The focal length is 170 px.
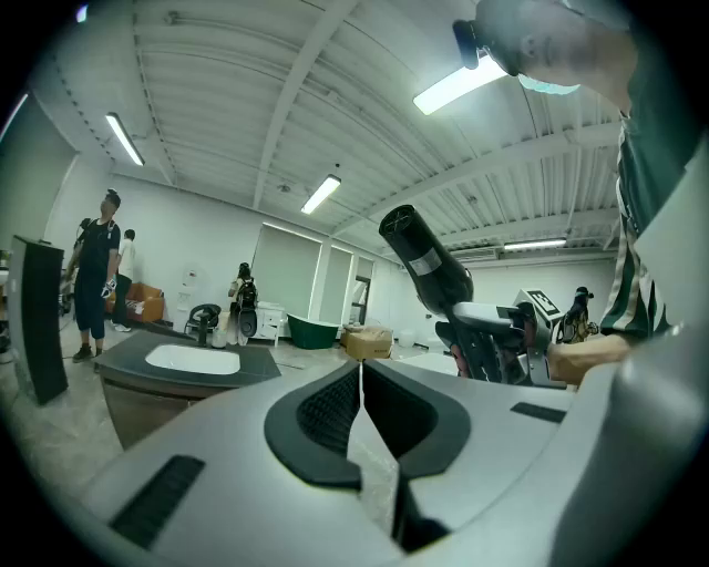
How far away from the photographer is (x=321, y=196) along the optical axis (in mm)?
2329

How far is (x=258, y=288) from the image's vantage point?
3502mm

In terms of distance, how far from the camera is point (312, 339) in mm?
3460

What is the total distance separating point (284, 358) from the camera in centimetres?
263.7

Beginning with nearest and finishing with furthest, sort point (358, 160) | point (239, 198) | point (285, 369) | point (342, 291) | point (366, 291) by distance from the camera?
point (358, 160), point (285, 369), point (239, 198), point (342, 291), point (366, 291)

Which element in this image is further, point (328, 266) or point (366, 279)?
point (366, 279)

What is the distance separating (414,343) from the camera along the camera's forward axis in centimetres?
526.7

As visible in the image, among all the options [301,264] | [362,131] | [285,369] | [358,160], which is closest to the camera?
[362,131]

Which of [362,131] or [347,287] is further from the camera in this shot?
[347,287]

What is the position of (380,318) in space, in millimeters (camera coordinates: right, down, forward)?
(772, 1230, 5384)

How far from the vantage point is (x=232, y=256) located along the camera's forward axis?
3136 millimetres

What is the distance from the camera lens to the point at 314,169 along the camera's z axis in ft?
7.191

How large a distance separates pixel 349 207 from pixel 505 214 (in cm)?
289.3

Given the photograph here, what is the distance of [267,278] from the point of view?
3627 mm

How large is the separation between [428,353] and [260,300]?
354.0 cm

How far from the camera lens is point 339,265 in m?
4.715

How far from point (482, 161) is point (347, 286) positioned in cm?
414.6

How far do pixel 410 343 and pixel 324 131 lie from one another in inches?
220.41

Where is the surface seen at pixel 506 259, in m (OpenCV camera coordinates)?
(3.801, -0.542, 3.408)

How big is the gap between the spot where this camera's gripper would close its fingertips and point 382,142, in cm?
223.2

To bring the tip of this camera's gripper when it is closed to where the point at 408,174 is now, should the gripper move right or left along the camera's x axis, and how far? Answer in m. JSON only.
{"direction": "right", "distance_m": 0.698}

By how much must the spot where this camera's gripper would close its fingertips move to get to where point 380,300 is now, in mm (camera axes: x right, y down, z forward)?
(762, 593, 5309)

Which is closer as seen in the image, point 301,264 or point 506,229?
point 506,229

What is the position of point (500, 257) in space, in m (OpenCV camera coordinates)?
(3.768, -0.620, 3.609)

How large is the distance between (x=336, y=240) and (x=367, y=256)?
45.57 inches

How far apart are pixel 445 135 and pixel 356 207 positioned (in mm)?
2057

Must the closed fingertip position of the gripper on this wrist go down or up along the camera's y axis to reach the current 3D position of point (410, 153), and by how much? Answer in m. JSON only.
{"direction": "up", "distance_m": 1.582}
